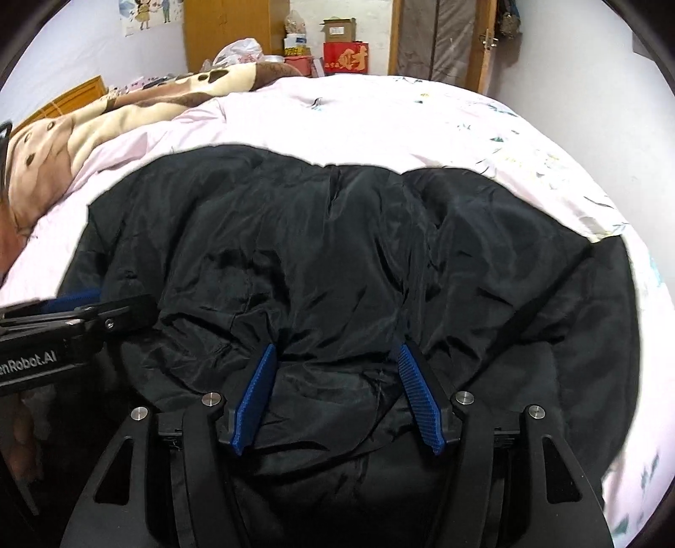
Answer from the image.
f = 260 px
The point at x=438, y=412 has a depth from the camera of 2.5 in.
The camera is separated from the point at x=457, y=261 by 4.9 in.
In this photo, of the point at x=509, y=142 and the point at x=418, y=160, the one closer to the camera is the point at x=418, y=160.
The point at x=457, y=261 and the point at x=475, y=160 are 10.6 in apart.
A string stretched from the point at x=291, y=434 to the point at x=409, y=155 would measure 13.1 in.
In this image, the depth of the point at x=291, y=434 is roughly 3.1 in.
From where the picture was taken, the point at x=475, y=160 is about 11.6 in away.
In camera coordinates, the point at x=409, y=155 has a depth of 11.9 in.
